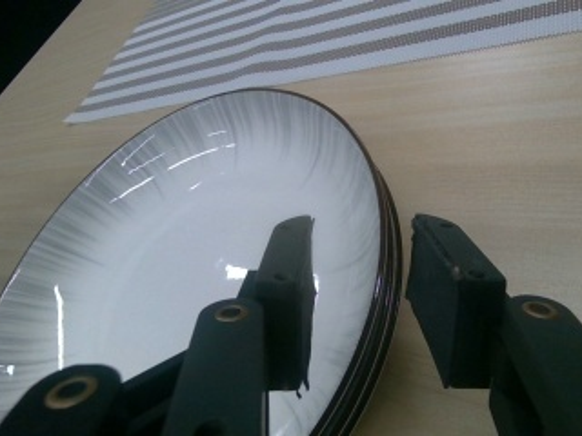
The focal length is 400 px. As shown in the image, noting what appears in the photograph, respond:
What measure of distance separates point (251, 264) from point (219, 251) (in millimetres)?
22

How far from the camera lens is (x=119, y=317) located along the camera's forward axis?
208 mm

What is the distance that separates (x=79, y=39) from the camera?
21.71 inches

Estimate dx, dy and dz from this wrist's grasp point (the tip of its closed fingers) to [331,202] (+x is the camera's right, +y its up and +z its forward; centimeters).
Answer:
(-0.2, 1.3, 4.8)

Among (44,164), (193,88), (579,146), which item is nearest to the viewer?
(579,146)

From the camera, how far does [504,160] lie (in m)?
0.161

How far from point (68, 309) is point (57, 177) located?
19.4 centimetres

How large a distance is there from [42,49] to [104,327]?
563 mm

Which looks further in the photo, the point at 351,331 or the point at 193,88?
the point at 193,88

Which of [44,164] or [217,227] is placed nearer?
[217,227]

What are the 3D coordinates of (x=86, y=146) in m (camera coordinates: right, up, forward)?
(-0.179, 0.063, 0.364)

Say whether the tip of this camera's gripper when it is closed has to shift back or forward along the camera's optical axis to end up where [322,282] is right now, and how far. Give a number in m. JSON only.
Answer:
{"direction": "forward", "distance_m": 0.045}

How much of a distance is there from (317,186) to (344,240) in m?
0.031

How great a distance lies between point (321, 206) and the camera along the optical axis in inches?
6.50

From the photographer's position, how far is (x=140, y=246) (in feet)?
0.727

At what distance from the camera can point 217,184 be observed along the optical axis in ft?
0.694

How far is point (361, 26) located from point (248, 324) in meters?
0.250

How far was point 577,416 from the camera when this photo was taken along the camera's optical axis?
4.3 centimetres

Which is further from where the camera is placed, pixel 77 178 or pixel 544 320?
pixel 77 178

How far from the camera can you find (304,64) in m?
0.268

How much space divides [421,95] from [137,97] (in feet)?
0.874

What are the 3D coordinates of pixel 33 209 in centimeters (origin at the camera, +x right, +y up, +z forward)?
(-21.2, 0.7, 34.7)

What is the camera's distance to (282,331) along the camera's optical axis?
0.073 m

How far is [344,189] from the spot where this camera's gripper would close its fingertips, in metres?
0.041

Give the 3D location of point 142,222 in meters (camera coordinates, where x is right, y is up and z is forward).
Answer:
(-0.080, -0.002, 0.223)

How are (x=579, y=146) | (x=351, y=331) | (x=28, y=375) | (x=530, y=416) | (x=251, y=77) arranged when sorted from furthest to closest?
(x=251, y=77) > (x=28, y=375) > (x=579, y=146) > (x=351, y=331) > (x=530, y=416)

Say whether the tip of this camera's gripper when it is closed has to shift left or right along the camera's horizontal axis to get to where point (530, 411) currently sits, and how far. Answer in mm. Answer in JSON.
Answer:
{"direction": "right", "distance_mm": 17}
